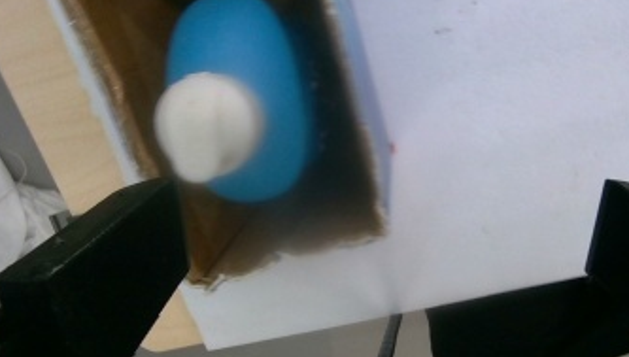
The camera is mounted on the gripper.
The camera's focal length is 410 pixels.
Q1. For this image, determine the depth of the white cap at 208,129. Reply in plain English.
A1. Relative to the camera, the white cap at 208,129 sits at a depth of 5.3 inches.

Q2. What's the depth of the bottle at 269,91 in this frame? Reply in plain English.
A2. The distance between the lens and the bottle at 269,91 is 6.0 inches.

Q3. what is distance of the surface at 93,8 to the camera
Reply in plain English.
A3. The surface at 93,8 is at a depth of 6.6 inches.

